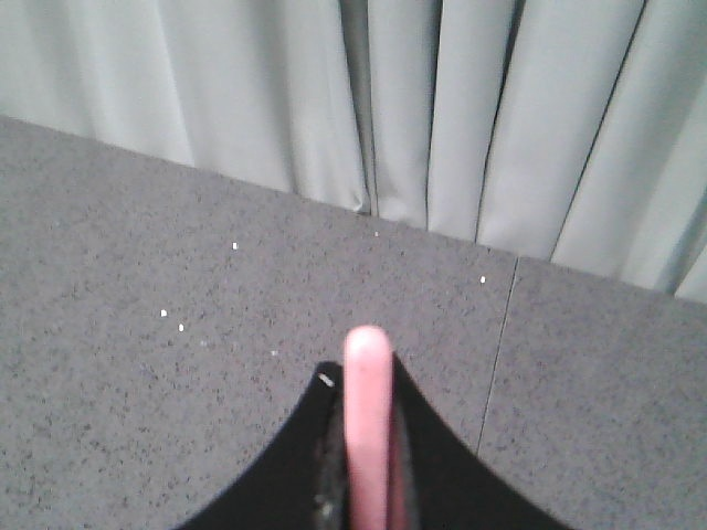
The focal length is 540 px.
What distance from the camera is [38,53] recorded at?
1.912 feet

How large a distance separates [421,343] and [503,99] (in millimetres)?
211

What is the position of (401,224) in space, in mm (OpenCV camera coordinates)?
(52, -28, 542)

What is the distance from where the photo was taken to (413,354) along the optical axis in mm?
410

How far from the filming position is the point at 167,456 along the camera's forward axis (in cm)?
33.2

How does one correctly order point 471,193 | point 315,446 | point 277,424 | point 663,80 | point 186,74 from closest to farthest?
point 315,446 → point 277,424 → point 663,80 → point 471,193 → point 186,74

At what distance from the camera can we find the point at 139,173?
58.1 centimetres

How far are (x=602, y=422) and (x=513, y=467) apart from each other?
0.261 feet

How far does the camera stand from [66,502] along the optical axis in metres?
0.305

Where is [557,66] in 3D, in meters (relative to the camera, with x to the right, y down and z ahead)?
(0.155, -0.139, 0.411)

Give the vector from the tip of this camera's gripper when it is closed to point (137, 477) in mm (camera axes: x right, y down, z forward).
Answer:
(-127, 100, 204)

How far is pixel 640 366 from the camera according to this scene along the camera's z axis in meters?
0.418

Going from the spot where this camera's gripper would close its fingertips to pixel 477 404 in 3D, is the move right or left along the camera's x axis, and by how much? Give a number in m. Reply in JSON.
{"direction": "right", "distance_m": 0.086}

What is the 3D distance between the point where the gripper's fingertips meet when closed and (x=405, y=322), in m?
0.323

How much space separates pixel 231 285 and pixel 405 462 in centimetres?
39.5

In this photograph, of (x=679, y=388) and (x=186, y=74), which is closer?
(x=679, y=388)

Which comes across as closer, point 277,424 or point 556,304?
point 277,424

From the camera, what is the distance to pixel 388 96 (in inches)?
18.22

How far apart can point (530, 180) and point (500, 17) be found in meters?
0.135

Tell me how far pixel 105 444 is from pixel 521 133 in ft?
1.245

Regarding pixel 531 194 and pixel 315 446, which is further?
pixel 531 194

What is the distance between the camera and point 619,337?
0.441 meters

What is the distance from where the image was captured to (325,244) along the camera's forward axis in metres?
0.510

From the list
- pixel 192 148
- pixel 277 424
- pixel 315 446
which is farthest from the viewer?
pixel 192 148

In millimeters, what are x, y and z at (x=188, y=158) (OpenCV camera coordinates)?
(-177, -103, 598)

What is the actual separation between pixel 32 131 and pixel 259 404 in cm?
47.2

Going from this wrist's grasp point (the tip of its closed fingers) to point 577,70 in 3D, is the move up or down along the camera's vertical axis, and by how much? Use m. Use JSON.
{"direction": "up", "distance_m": 0.167}
